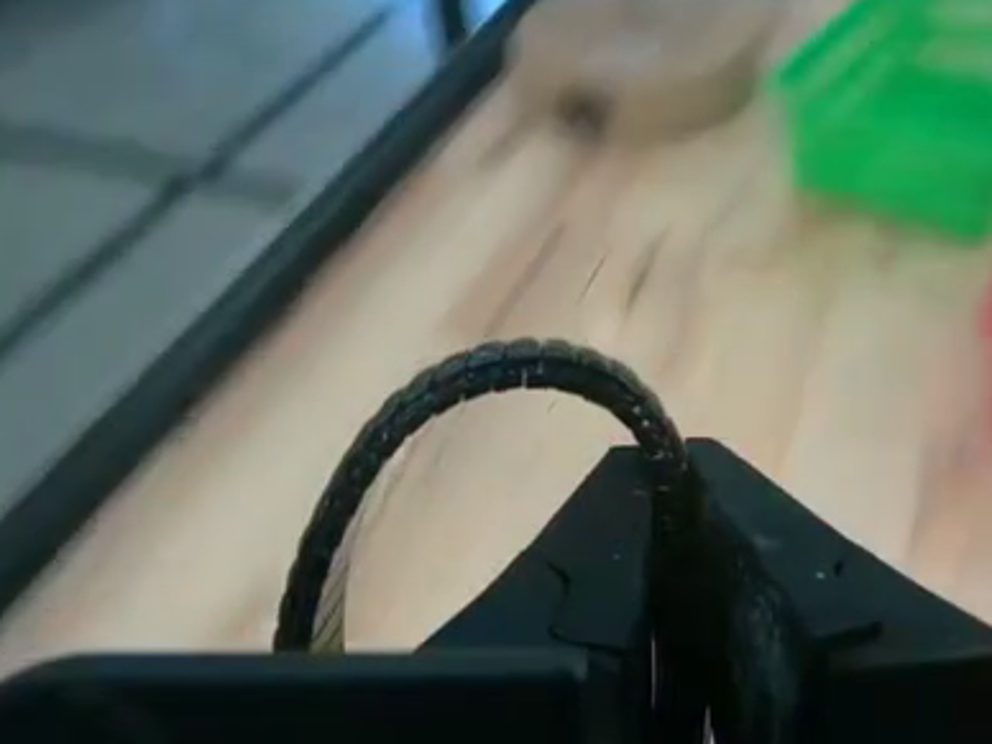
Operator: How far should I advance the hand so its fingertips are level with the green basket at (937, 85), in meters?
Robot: 0.351
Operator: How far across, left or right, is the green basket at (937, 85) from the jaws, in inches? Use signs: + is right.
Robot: 6.6
